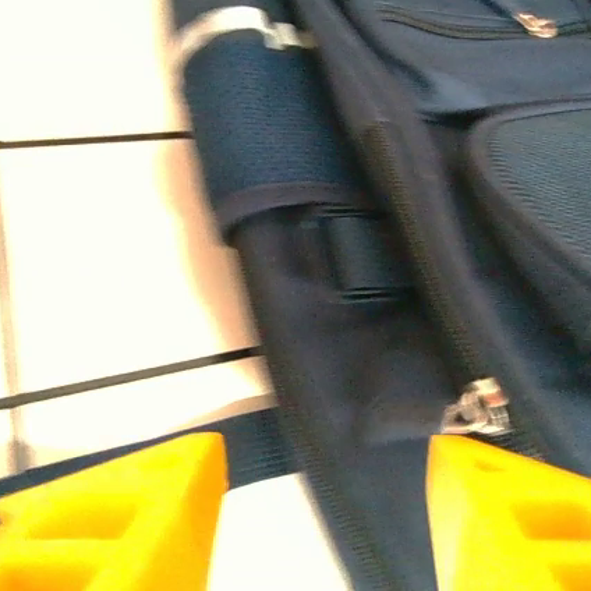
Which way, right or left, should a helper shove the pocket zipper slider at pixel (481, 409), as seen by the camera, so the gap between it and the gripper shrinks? left
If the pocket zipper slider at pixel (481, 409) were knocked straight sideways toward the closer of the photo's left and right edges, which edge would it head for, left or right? right
